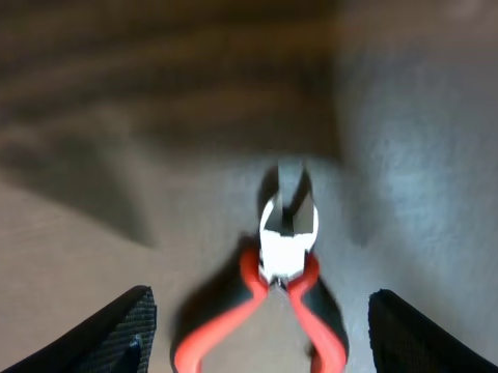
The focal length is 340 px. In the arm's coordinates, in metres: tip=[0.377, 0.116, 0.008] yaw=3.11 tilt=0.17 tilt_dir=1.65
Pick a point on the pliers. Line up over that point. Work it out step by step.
Pliers: at (278, 265)
Going straight down, the gripper lands at: (260, 276)
Offset right in the picture: about 0.006 m
Offset up in the picture: about 0.004 m
Picture right, in the arm's axes = (cos(yaw), sin(yaw)) = (cos(3.11), sin(3.11)) = (-1.000, 0.032)
Picture up, in the arm's axes = (-sin(yaw), cos(yaw)) = (-0.032, -1.000)
Move = offset right * picture right + offset up * picture up = 0.006 * (-1.000, 0.032) + 0.004 * (-0.032, -1.000) = (-0.006, -0.004) m
New position = tip + move = (0.377, 0.116) + (-0.006, -0.004) = (0.371, 0.112) m
Distance to move = sqrt((-0.006)^2 + (-0.004)^2) = 0.007 m
Lined up to begin with (within 0.02 m)? 0.007 < 0.02, so yes
